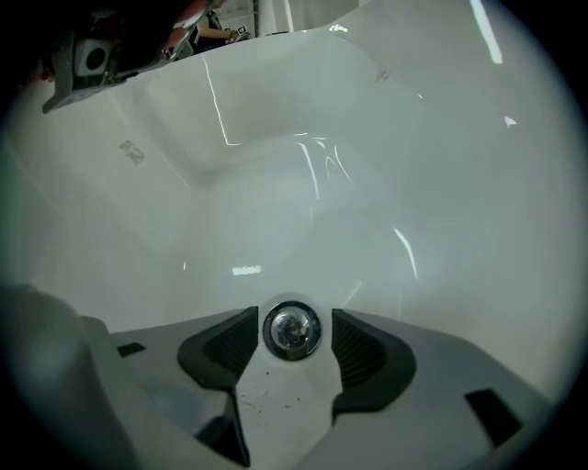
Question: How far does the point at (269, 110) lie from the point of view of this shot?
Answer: 398 mm

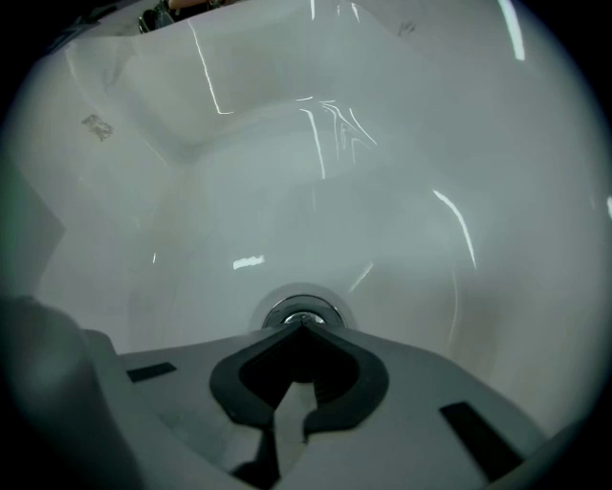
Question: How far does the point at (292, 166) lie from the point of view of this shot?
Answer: 204 mm

